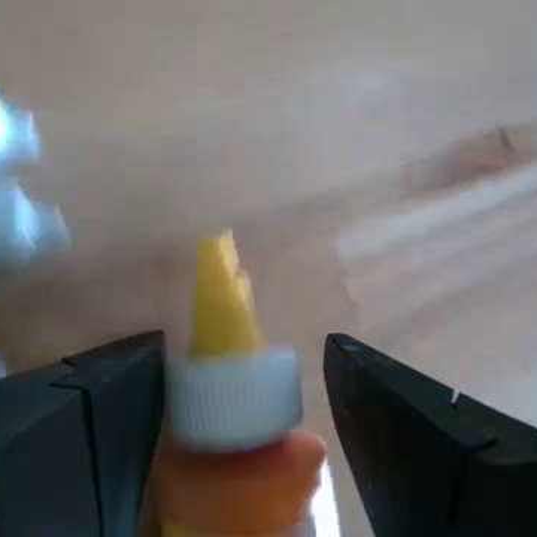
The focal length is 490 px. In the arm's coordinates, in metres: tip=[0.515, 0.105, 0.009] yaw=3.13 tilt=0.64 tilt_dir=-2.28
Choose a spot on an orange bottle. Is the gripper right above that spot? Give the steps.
Orange bottle: at (228, 433)
Spot straight below the gripper: (252, 353)
Error right in the image ≈ -0.013 m
Error up in the image ≈ -0.014 m
Image right, in the arm's axes = (cos(yaw), sin(yaw)) = (cos(3.13), sin(3.13)) = (-1.000, 0.012)
Image up, in the arm's axes = (-sin(yaw), cos(yaw)) = (-0.012, -1.000)
Move = error right × image right + error up × image up = -0.013 × (-1.000, 0.012) + (-0.014) × (-0.012, -1.000) = (0.013, 0.014) m
New position = tip + move = (0.515, 0.105) + (0.013, 0.014) = (0.528, 0.119) m
Distance to move = √(0.013² + 0.014²) = 0.019 m
Lined up (within 0.02 m)? 0.019 < 0.02, so yes
